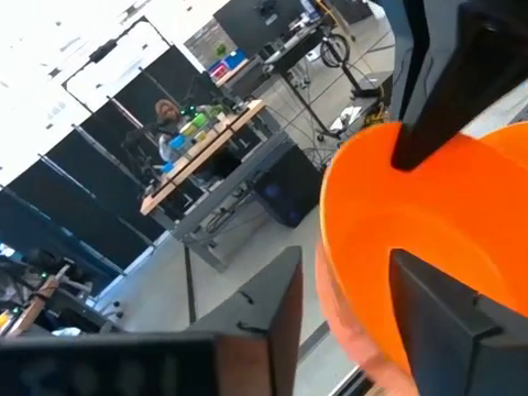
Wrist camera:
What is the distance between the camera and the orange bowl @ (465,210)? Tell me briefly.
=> The depth of the orange bowl @ (465,210) is 6.8 inches.
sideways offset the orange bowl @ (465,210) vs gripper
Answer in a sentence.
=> The lateral move that lines the hand up with the orange bowl @ (465,210) is 2.5 inches to the right.
